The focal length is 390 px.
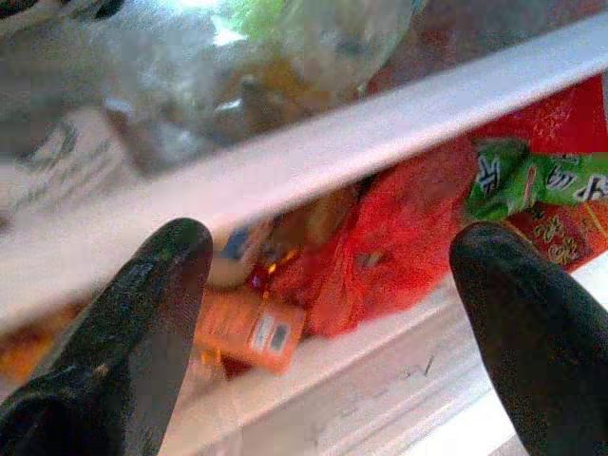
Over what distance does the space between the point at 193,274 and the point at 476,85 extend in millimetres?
149

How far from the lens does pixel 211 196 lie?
5.20 inches

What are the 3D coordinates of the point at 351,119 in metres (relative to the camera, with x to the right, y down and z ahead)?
(0.018, -0.043, 0.155)

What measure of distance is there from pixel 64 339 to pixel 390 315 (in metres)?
0.292

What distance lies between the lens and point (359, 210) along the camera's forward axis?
294mm

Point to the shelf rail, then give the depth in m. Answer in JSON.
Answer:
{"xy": [313, 142], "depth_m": 0.147}

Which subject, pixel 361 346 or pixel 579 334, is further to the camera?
pixel 361 346

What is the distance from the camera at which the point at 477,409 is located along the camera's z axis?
1.830 ft

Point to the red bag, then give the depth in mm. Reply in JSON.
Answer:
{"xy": [380, 242], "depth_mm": 291}

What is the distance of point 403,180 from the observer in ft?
0.919

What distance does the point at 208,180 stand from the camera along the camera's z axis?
0.136 meters

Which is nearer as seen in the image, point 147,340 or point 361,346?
point 147,340

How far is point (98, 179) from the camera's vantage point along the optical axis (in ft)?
0.631

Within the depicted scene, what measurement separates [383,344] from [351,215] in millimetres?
120

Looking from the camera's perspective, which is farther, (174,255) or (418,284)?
(418,284)

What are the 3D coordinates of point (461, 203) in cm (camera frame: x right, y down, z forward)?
(11.6, -1.7, 29.2)

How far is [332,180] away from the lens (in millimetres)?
145

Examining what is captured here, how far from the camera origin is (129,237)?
121 mm

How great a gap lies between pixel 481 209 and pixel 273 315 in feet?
0.574
